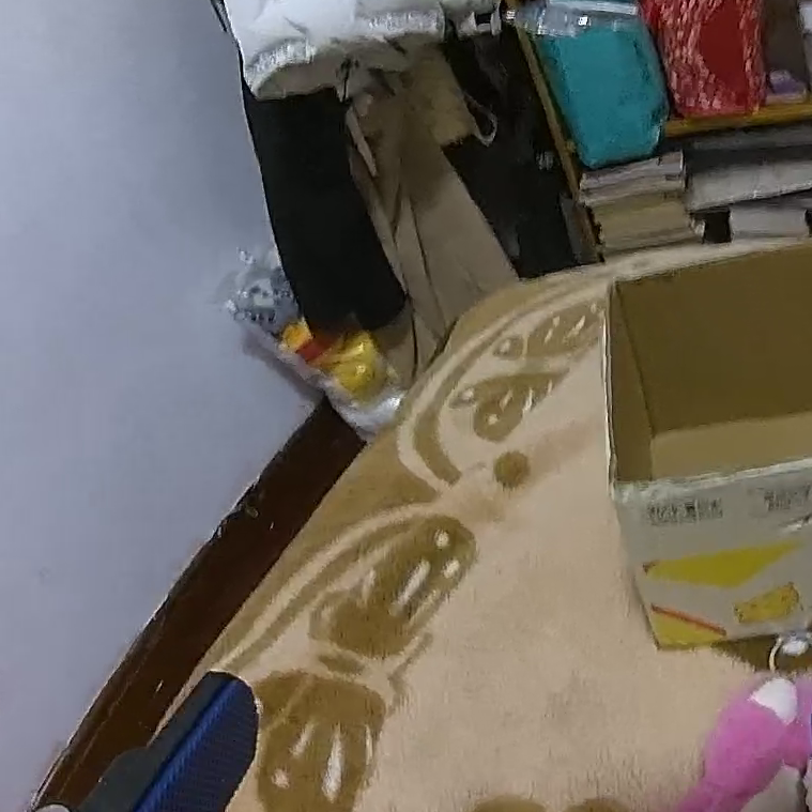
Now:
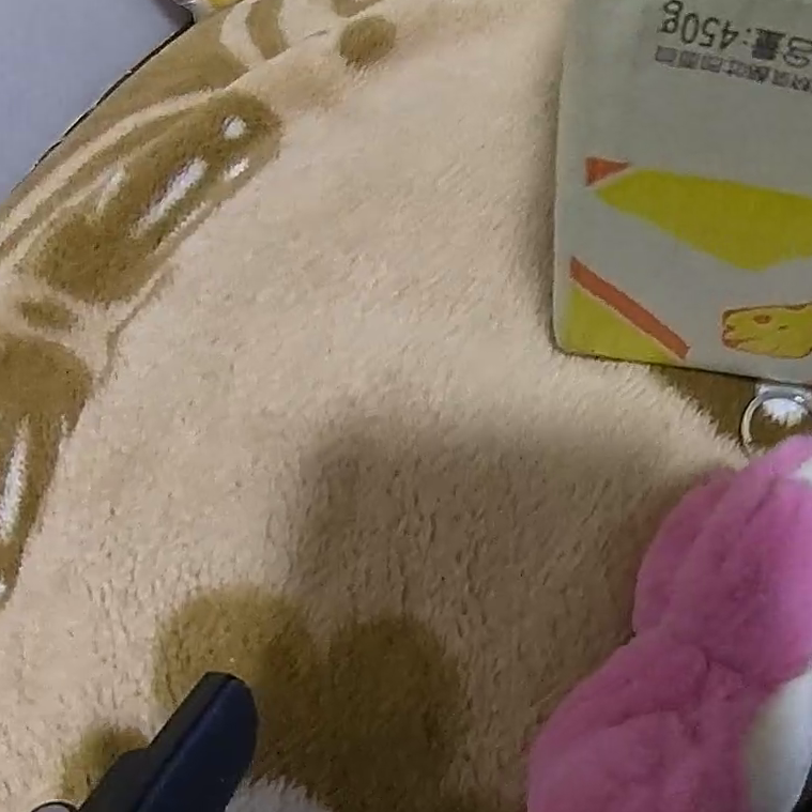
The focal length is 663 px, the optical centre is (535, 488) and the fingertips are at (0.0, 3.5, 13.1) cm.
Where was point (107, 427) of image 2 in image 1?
[408, 726]
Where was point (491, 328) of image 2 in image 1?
[623, 644]
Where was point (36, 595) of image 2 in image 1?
out of view
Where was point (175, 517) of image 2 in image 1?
[461, 768]
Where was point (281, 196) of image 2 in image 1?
[489, 585]
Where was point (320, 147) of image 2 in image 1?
[502, 549]
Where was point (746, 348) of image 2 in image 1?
[755, 621]
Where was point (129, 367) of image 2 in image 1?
[415, 693]
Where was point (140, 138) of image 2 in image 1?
[370, 543]
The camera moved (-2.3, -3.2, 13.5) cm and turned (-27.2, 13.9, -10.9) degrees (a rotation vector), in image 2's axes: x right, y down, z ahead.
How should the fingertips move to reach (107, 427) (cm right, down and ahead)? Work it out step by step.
In image 1: (408, 726)
Lens distortion: too large to triangulate
Depth by eye ≈ 15.6 cm
Right of the camera ≈ -11.9 cm
Down from the camera ≈ -1.7 cm
From the fingertips = (right, down, depth) - fingertips = (-11.9, -1.7, 15.6) - (0.0, 3.5, 13.1) = (-11.9, -5.2, 2.5) cm
Between the fingers? no
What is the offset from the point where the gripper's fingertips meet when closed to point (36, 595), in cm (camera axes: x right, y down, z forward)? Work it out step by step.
In image 1: out of view, so can't triangulate
Depth by eye ≈ 14.0 cm
Right of the camera ≈ -13.5 cm
Down from the camera ≈ 2.9 cm
From the fingertips = (right, down, depth) - fingertips = (-13.5, 2.9, 14.0) - (0.0, 3.5, 13.1) = (-13.5, -0.6, 0.9) cm
Between the fingers? no
